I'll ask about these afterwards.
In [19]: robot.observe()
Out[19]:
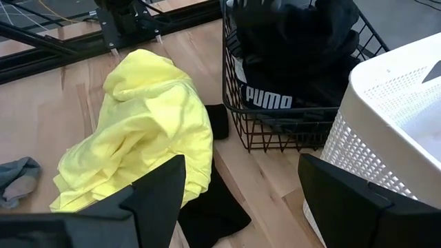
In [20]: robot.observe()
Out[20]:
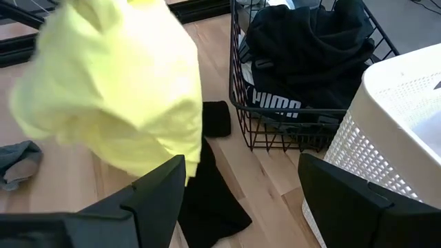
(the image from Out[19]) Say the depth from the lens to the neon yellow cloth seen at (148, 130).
About 0.277m
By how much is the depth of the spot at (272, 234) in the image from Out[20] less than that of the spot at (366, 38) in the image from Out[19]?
0.098m
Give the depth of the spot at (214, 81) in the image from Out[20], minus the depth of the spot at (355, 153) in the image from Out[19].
0.298m
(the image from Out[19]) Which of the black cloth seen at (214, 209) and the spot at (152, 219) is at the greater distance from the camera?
The black cloth seen at (214, 209)
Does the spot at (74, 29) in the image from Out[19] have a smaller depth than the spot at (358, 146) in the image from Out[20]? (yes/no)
No
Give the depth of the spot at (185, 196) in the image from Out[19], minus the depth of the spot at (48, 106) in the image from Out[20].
0.099m
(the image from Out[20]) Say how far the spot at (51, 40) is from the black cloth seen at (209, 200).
About 0.236m
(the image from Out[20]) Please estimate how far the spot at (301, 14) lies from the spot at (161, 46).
About 0.191m
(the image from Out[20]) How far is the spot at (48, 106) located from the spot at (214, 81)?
About 0.302m
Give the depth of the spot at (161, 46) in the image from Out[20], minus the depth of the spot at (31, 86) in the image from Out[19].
-0.283m
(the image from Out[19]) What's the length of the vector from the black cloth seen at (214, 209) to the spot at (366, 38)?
About 0.370m
